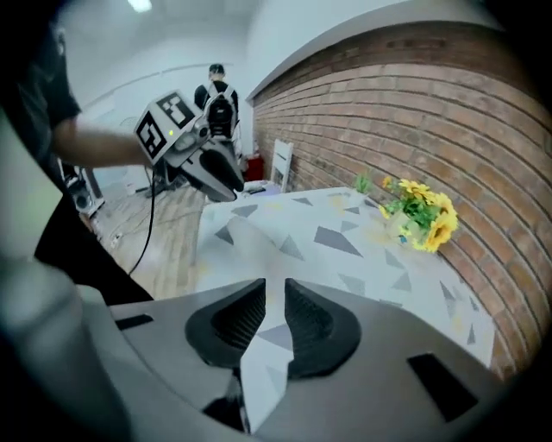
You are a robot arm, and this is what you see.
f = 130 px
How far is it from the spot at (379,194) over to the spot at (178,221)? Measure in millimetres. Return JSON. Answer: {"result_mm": 1866}
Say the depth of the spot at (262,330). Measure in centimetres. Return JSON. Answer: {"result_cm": 14.5}
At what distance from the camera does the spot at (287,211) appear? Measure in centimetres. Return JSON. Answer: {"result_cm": 37.5}
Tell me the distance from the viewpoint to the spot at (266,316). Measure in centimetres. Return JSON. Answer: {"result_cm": 16.1}
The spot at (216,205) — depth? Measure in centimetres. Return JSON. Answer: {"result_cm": 38.3}
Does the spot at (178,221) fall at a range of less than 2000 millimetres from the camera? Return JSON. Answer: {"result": true}
